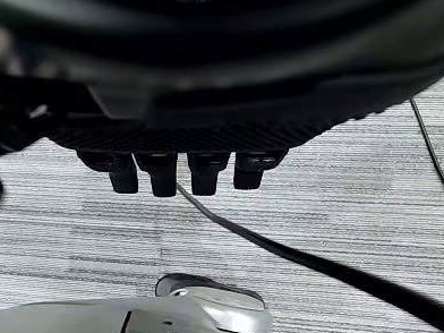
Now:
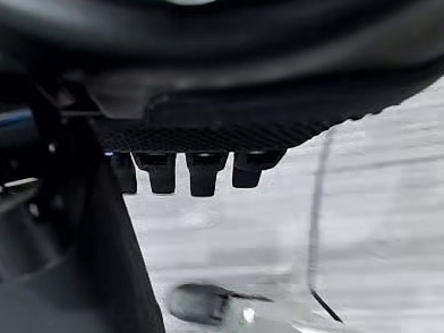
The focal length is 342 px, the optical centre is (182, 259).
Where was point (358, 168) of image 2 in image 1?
hidden
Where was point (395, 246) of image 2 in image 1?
[248, 222]
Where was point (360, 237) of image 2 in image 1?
[221, 209]
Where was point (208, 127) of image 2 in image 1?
on the gripper
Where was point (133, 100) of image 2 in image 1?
on the gripper
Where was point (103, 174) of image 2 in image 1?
on the gripper
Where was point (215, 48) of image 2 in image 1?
on the gripper
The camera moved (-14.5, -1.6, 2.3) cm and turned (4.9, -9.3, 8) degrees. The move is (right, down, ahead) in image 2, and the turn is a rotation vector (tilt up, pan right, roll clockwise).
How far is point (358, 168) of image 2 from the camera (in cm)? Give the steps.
Same point in image 1: hidden, so can't triangulate
Depth ≈ 59.9 cm
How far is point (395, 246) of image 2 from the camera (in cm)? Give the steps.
Same point in image 1: (248, 222)
Lens distortion: small
With the camera's turn undone = (248, 222) rotated by (-4.9, 9.3, -8) degrees = (303, 237)
Disparity in x = 303 - 395 = -92 px
Pixels from centre = 303 - 182 = 121 px
Depth = (focal length × move right - pixels from centre × move ahead) / disparity = (342 × (-14.5) - 121 × 2.3) / (-92) = (-4959 - 278.3) / (-92) = -5237.3 / (-92) = 56.9 cm
